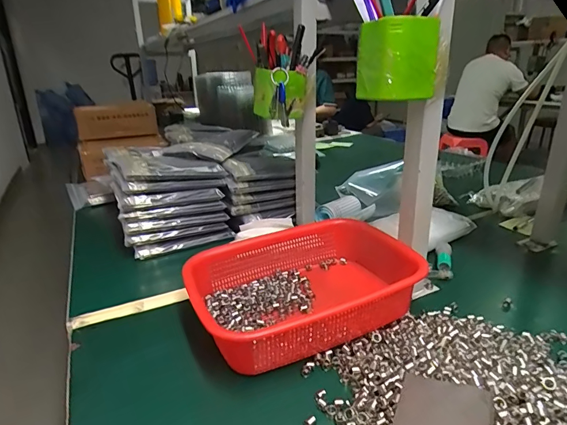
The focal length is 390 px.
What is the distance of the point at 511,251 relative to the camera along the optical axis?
712 mm

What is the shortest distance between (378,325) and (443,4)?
375mm

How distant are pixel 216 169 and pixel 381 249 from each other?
37.0 cm

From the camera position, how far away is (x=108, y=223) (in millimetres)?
1028

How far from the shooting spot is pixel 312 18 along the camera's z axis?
663 mm

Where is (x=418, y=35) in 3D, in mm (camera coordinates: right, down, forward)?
(139, -182, 394)

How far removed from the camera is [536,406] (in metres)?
0.322

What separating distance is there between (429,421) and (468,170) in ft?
3.416

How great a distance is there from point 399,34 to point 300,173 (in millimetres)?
419

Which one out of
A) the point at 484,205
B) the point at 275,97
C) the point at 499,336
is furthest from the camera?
the point at 484,205

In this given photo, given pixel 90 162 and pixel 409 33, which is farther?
pixel 90 162

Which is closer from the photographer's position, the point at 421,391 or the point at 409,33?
the point at 421,391

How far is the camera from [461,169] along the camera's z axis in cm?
117.6

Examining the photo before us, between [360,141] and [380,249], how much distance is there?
4.106 feet

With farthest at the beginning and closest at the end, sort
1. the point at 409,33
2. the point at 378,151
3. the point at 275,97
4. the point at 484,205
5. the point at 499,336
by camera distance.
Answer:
the point at 378,151, the point at 484,205, the point at 275,97, the point at 499,336, the point at 409,33

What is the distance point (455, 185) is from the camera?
1.146m

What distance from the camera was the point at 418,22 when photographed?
15.37 inches

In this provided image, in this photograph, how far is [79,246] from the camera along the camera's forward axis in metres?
1.028

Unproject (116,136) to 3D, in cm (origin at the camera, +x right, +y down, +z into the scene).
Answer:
(-66.2, -30.2, 152.2)

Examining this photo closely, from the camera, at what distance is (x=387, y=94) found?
411 mm

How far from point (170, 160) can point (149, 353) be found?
41.4 centimetres

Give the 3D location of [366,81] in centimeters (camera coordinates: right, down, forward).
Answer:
(9.4, -14.8, 43.2)

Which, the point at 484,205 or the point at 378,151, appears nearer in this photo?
the point at 484,205
